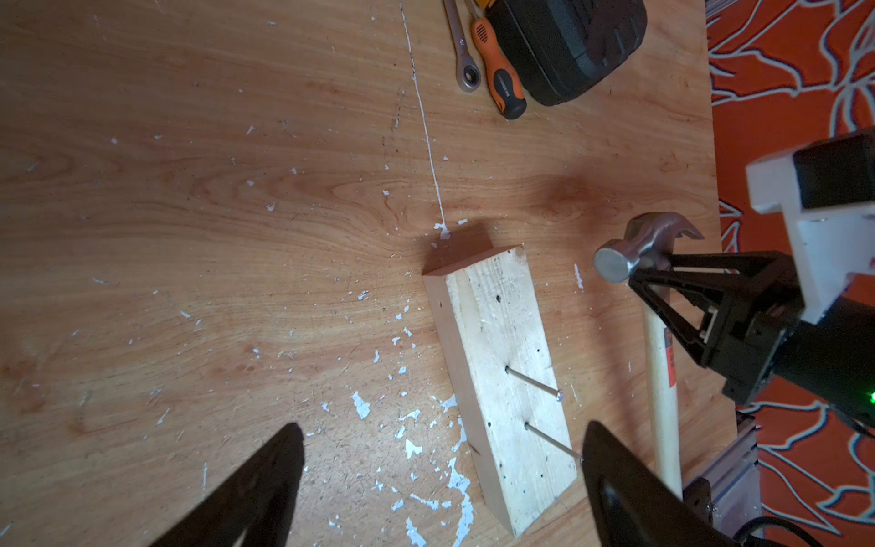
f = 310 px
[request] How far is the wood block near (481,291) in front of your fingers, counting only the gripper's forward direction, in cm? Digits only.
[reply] 13.4
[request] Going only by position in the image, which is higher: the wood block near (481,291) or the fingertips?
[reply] The wood block near (481,291)
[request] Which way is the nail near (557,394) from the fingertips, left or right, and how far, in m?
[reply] right by 0.073
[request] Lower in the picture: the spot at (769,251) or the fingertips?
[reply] The fingertips
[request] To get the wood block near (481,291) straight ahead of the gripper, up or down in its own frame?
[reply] down
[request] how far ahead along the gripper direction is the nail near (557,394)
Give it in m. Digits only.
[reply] 0.076
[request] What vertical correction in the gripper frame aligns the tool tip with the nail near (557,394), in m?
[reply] down by 0.068
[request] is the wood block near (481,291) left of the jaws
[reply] No
